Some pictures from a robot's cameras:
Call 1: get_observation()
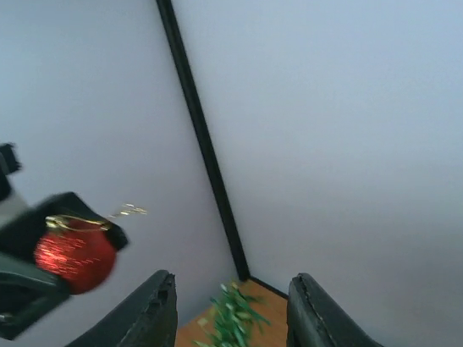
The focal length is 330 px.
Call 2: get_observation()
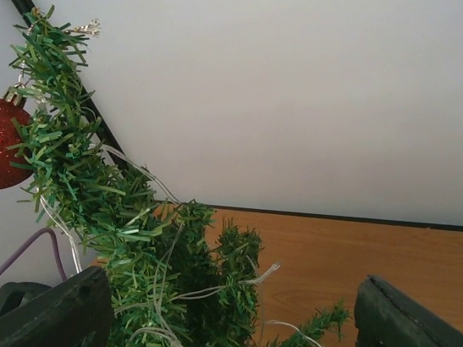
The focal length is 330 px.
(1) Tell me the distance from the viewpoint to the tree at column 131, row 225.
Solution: Roughly 19.4 centimeters from the viewpoint.
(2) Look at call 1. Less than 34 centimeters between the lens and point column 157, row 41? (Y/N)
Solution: N.
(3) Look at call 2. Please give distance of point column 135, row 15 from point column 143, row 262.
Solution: About 57.7 centimeters apart.
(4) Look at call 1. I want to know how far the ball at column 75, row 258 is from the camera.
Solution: The depth is 20.0 centimeters.
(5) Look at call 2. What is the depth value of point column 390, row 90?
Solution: Point column 390, row 90 sits about 48.2 centimeters away.
